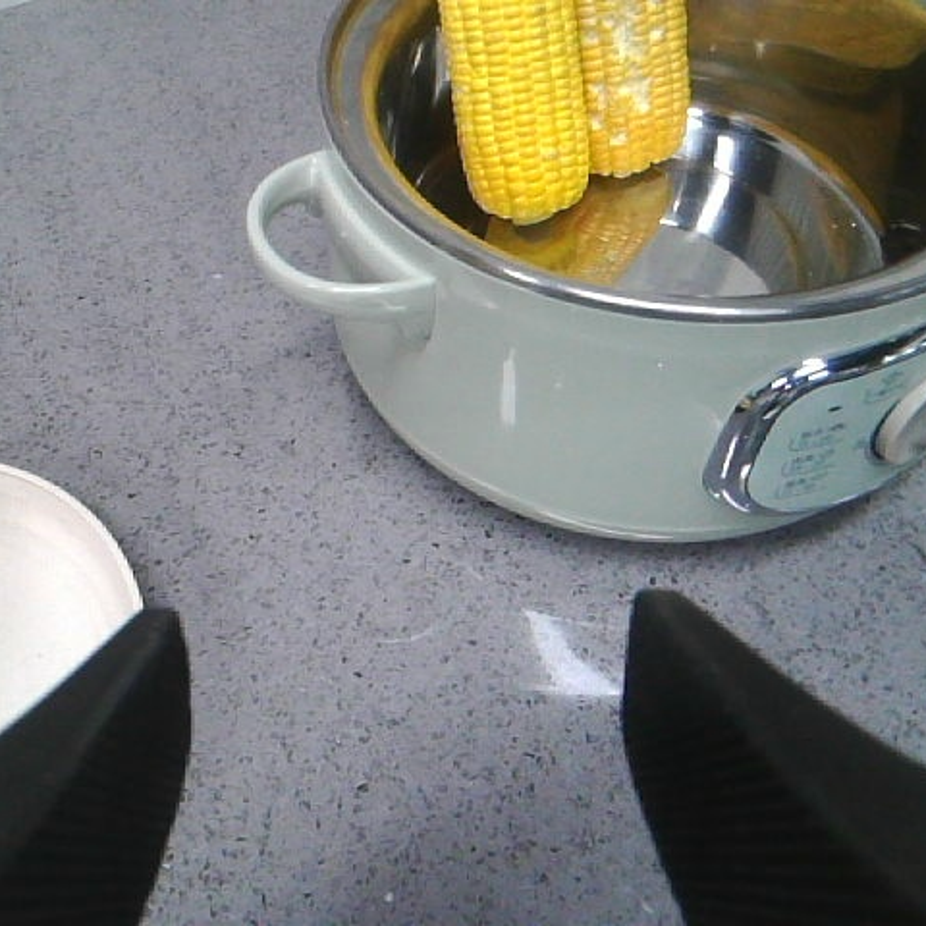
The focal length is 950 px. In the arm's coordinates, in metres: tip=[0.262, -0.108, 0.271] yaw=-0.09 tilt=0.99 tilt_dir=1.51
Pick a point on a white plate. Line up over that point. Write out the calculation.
White plate: at (26, 583)
Going straight down, the gripper lands at: (418, 921)
Error right in the image ≈ -0.140 m
Error up in the image ≈ 0.110 m
Image right, in the arm's axes = (cos(yaw), sin(yaw)) = (cos(-0.09), sin(-0.09)) = (0.996, -0.090)
Image up, in the arm's axes = (-sin(yaw), cos(yaw)) = (0.090, 0.996)
Move = error right × image right + error up × image up = -0.140 × (0.996, -0.090) + 0.110 × (0.090, 0.996) = (-0.130, 0.122) m
Target = tip + move = (0.262, -0.108) + (-0.130, 0.122) = (0.132, 0.014) m
Length of the move = √((-0.130)² + 0.122²) = 0.178 m
Lined up already (within 0.02 m)? 0.178 ≥ 0.02, so no
